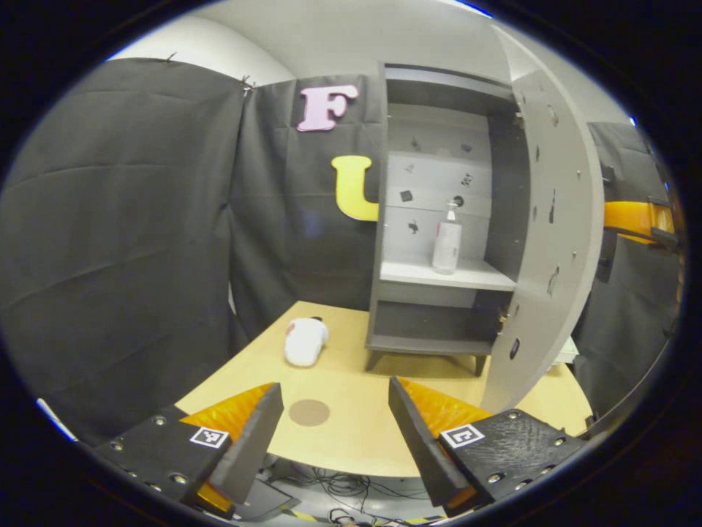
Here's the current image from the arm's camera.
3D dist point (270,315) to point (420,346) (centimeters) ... 78.2
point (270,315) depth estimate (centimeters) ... 109.0
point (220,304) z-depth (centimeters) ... 99.6
